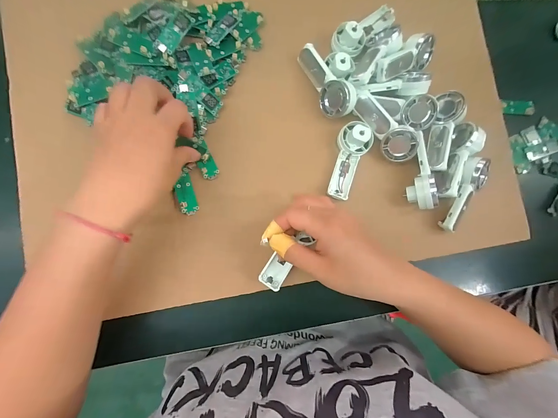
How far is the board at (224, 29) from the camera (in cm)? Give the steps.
Opposite edges: (234, 14), (208, 44)
Real size ≈ 4.6 cm
Size in pixels = √((234 − 208)² + (44 − 14)²) = 40 px
Focal length ≈ 250 px
Distance = focal length × real size / size in pixels = 250 × 4.6 / 40 = 28.8 cm
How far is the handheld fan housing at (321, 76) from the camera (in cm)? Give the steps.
Opposite edges: (298, 57), (351, 111)
Real size ≈ 8.9 cm
Size in pixels = √((351 − 298)² + (111 − 57)²) = 76 px
Distance = focal length × real size / size in pixels = 250 × 8.9 / 76 = 29.3 cm
